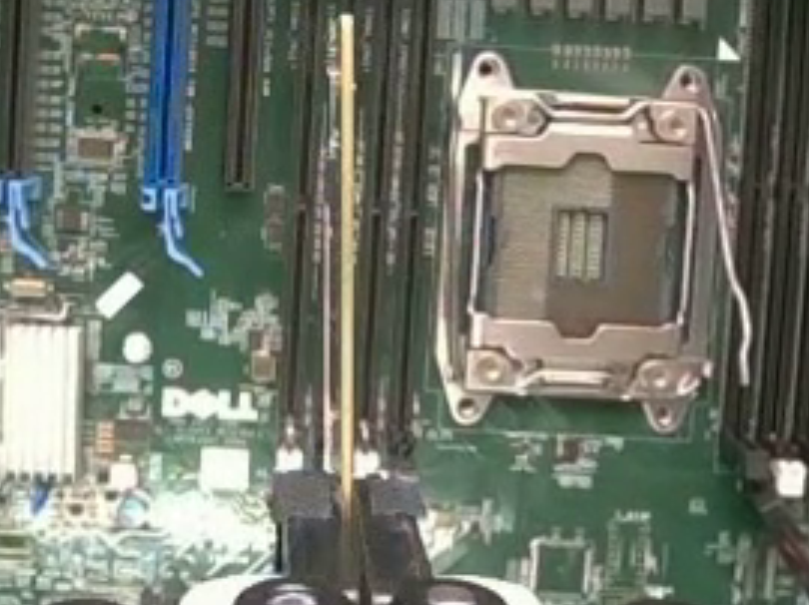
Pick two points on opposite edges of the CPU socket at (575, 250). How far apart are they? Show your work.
Real span ≈ 8.4 cm
Edge pixels: (571, 397), (580, 94)
Span in the image = √((580 - 571)² + (397 - 94)²) = 303 px
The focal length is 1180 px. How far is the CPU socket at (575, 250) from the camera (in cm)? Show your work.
Distance from the camera = focal length · real span / span in the image = 1180 · 8.4 / 303 = 32.7 cm
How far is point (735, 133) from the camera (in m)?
0.33
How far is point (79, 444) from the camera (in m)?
0.33
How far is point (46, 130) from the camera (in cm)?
32.5
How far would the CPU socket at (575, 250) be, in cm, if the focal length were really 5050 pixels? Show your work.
Distance from the camera = focal length · real span / span in the image = 5050 · 8.4 / 303 = 140.0 cm
